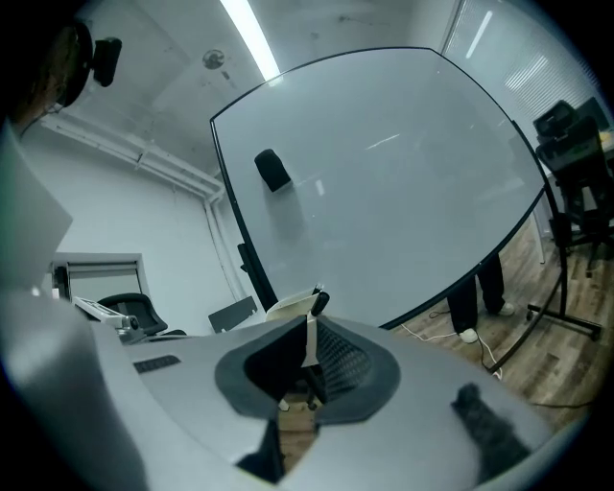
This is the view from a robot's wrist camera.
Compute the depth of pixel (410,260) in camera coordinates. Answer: That's 0.268 meters.
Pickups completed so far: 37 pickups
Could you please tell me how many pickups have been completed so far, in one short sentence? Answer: So far, 37 pickups have been completed.
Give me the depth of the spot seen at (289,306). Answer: Around 0.264 meters.
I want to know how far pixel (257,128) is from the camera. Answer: I'd say 0.357 meters.
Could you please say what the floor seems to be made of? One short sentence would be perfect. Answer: The floor seems to be made of wood or wood-look planks.
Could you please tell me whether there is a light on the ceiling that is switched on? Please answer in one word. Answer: Yes
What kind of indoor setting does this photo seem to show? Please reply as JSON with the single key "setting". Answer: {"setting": "office or workshop"}
